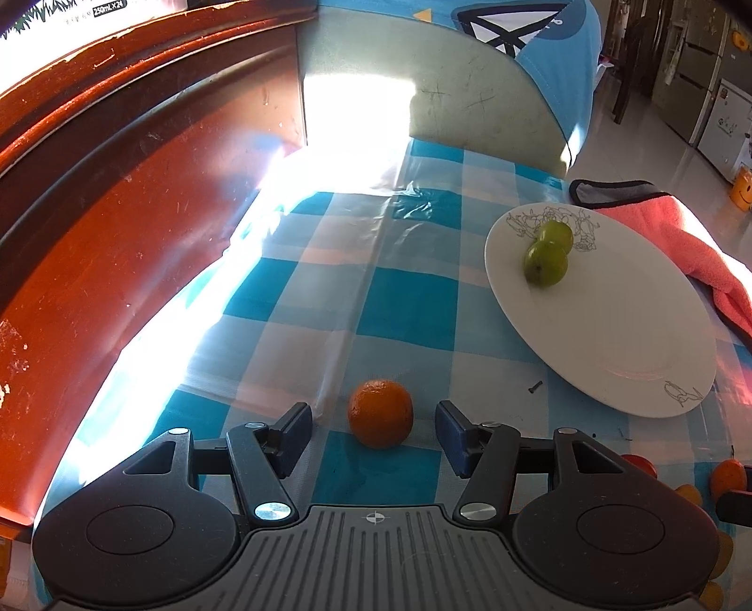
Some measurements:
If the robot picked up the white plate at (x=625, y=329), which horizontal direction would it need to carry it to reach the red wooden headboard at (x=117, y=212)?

Left

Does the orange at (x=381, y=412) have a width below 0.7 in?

No

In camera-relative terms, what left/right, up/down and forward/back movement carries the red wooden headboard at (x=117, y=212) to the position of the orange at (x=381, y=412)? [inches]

Right 5.6 in, down 3.8 in and forward 0.0 in

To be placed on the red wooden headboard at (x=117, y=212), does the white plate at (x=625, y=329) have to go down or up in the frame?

Up

